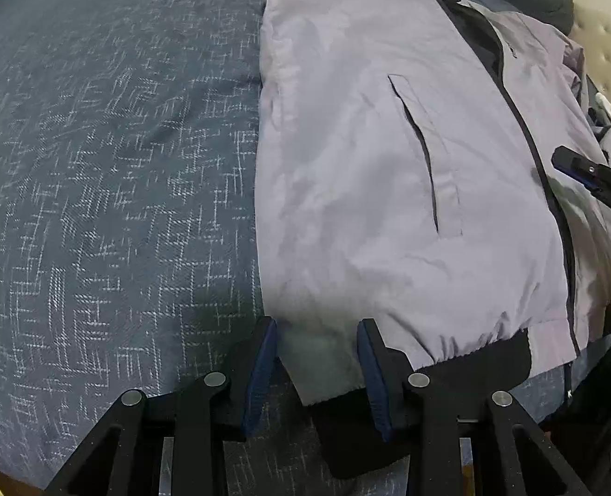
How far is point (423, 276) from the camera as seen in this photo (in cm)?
13.4

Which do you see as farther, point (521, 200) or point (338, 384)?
point (521, 200)

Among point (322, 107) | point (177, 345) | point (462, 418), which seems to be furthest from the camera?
point (322, 107)

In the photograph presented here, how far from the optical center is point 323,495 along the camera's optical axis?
0.329 feet

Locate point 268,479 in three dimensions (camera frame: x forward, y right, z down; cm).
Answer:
(9.9, -1.8, 10.4)

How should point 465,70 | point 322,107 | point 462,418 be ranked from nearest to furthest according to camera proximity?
point 462,418 < point 322,107 < point 465,70

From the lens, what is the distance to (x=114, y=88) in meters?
0.134

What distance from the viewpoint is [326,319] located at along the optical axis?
0.122 m

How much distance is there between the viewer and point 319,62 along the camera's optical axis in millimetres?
165

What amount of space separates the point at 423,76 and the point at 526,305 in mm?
186

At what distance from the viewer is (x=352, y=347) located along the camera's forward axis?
0.121 metres

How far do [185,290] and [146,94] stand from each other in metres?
0.123

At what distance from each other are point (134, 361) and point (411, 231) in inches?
5.79

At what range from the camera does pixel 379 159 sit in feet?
0.493

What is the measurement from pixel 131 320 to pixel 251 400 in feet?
0.229

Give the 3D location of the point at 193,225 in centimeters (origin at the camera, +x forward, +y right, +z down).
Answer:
(12.7, -5.1, -1.0)

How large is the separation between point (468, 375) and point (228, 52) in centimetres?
25.4

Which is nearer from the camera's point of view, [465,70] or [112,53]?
[112,53]

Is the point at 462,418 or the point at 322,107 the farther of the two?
the point at 322,107

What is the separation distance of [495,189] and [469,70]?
0.150m

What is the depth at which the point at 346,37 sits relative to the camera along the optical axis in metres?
0.182

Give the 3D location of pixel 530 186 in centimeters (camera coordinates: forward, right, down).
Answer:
(17.8, 18.2, -5.1)

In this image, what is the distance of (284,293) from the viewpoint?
12.4 centimetres
